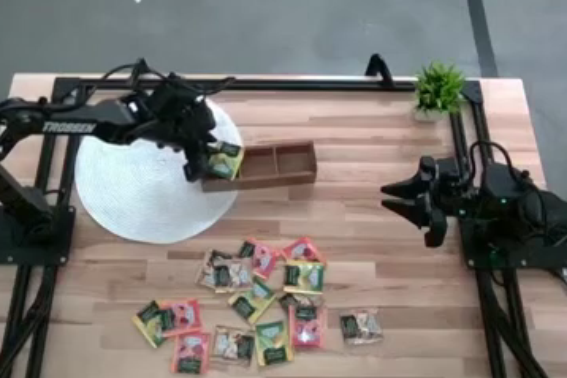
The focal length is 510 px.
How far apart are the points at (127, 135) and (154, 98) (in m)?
0.08
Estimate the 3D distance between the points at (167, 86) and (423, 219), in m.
0.49
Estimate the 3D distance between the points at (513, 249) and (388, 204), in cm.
26.5
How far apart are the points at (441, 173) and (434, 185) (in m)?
0.07
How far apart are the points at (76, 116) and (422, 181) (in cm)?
60.2
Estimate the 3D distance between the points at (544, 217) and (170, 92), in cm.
66.6
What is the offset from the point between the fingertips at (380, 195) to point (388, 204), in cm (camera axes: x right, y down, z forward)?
0.9, 1.6, -2.0
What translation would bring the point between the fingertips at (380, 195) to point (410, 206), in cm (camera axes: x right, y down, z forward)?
4.4, 1.7, -3.4
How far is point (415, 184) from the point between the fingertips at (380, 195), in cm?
6.7
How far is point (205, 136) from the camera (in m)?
1.06
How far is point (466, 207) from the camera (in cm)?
86.6
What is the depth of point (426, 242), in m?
0.84
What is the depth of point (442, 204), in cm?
87.1
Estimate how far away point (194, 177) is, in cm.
96.6
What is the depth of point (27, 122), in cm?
70.6
